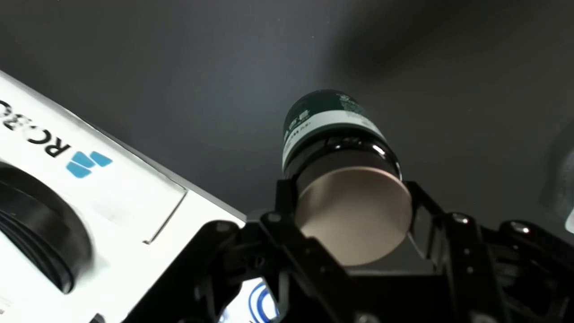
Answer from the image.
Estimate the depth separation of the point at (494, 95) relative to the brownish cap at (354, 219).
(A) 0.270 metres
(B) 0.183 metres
(B)

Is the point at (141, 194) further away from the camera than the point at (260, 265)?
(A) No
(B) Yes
(B)

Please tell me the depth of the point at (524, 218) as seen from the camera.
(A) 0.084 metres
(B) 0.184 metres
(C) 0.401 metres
(C)

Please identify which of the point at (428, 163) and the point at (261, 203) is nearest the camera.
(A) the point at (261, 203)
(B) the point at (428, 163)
(B)

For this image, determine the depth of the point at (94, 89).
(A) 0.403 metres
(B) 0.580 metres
(A)

